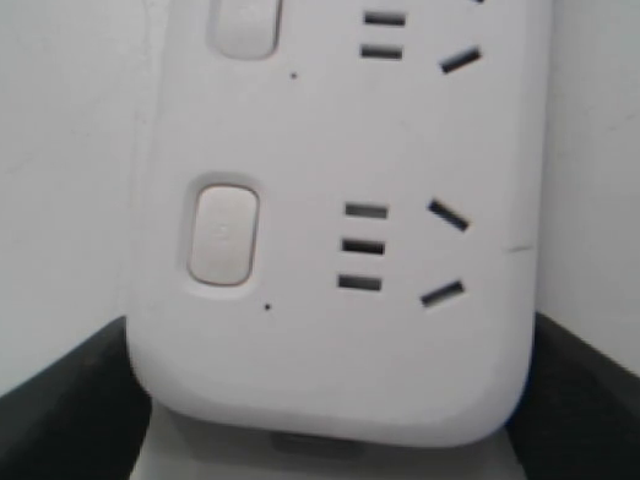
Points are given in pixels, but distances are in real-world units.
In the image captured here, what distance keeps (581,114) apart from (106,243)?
0.367 feet

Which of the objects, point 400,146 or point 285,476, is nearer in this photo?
point 400,146

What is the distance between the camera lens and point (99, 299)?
138 mm

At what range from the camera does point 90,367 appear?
0.09 m

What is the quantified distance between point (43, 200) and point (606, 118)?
0.13m

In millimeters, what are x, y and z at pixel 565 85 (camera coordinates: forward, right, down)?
(136, 56, -35)

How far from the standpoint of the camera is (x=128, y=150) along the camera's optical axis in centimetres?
14.2

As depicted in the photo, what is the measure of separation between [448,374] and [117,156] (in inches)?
3.63

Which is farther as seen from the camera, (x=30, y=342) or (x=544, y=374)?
(x=30, y=342)

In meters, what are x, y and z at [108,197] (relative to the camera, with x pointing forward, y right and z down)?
(0.141, -0.049, -0.010)

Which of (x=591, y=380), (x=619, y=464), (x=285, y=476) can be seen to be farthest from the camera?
(x=285, y=476)

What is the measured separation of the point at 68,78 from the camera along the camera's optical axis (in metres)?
0.14

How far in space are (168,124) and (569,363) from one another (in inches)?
2.96

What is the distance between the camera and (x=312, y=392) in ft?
0.31

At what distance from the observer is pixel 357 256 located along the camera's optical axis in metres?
0.10

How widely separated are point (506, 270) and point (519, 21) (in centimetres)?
4.2

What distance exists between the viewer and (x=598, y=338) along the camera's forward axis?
0.425 feet

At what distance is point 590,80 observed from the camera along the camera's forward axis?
0.14 m

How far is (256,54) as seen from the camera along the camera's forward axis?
10.3cm

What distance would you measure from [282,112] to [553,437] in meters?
0.06

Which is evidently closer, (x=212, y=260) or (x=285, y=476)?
(x=212, y=260)

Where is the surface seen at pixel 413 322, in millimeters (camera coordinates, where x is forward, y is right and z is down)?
(94, 15, 13)

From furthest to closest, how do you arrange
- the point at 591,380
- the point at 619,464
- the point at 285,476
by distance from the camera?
1. the point at 285,476
2. the point at 591,380
3. the point at 619,464
